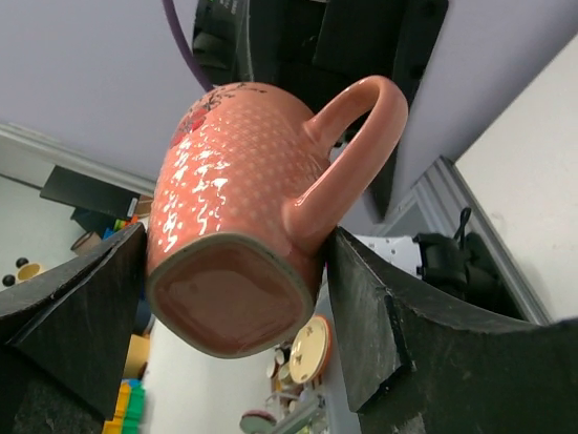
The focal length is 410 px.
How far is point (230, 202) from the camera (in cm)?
12.4
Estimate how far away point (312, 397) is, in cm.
91.3
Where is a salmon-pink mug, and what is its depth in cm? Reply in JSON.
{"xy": [250, 199], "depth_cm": 12.6}
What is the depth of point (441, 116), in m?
0.765
